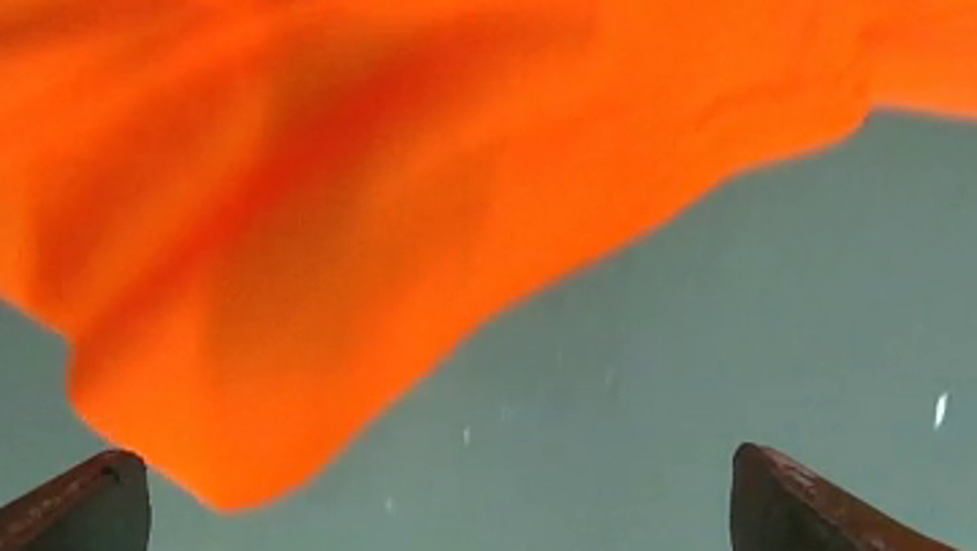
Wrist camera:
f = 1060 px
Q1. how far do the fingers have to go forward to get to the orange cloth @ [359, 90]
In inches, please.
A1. Roughly 3.0 inches.

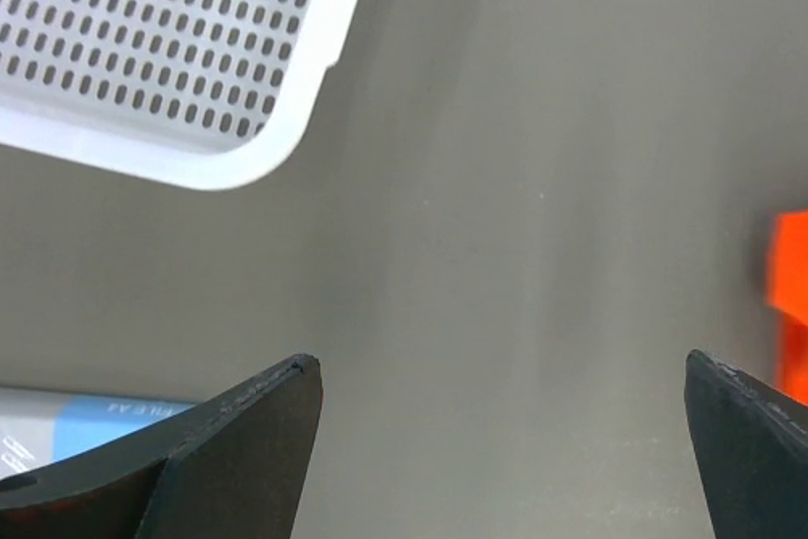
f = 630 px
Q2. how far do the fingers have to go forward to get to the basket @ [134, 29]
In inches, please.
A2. Roughly 9.6 inches.

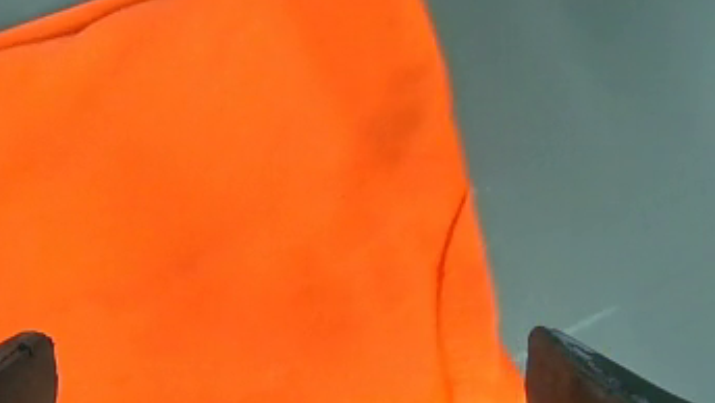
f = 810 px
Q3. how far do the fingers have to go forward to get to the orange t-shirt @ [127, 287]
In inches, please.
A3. Roughly 2.2 inches.

